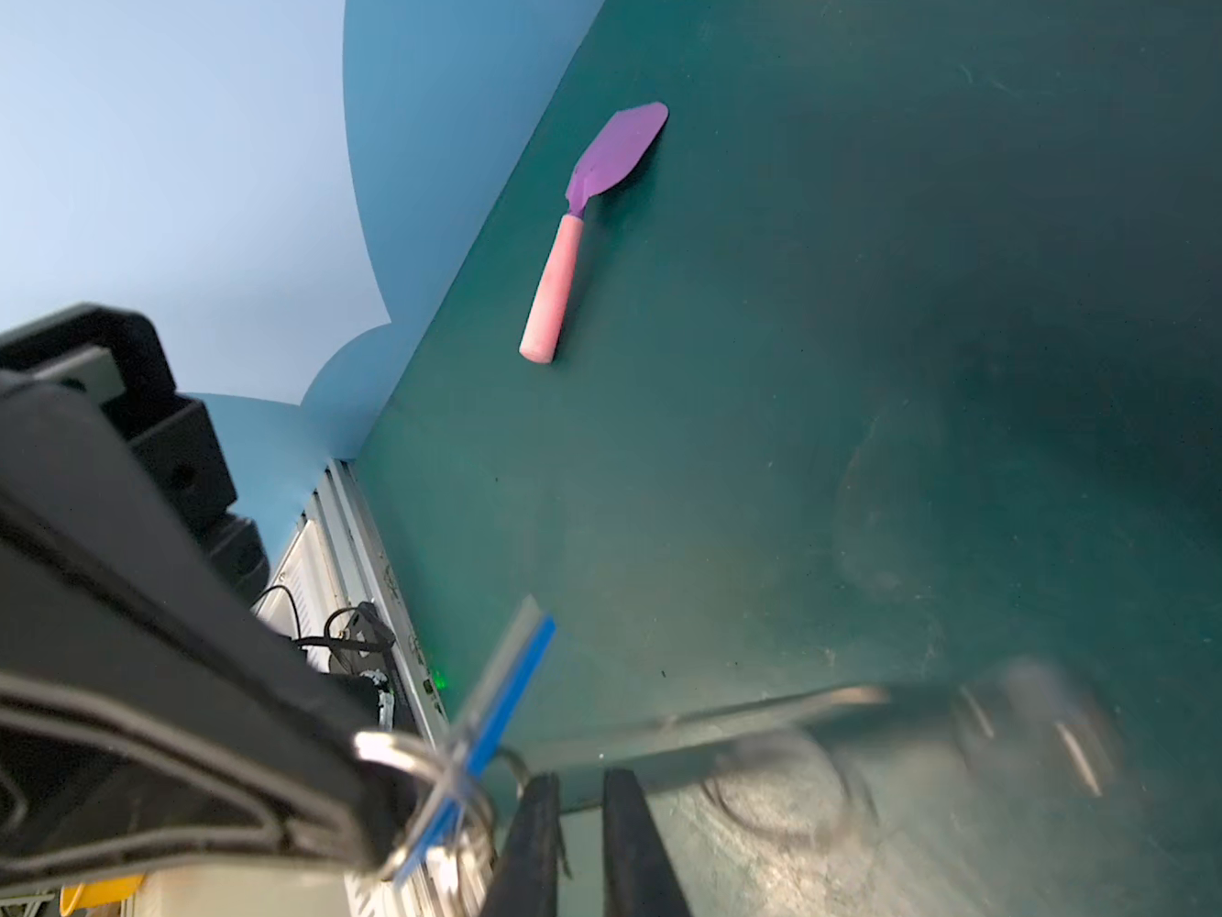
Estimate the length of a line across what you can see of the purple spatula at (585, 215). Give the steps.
True size ≈ 20.1 cm
Endpoints: (521, 352), (638, 106)
Size in pixels = √((638 - 521)² + (352 - 106)²) = 272 px
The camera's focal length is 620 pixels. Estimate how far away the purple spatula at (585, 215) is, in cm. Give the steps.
Depth = focal length × true size / size in pixels = 620 × 20.1 / 272 = 45.8 cm
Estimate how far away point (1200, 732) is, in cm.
18.2
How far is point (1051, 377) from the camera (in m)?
0.235
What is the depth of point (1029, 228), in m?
0.256
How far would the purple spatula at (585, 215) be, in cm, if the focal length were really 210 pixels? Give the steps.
Depth = focal length × true size / size in pixels = 210 × 20.1 / 272 = 15.5 cm
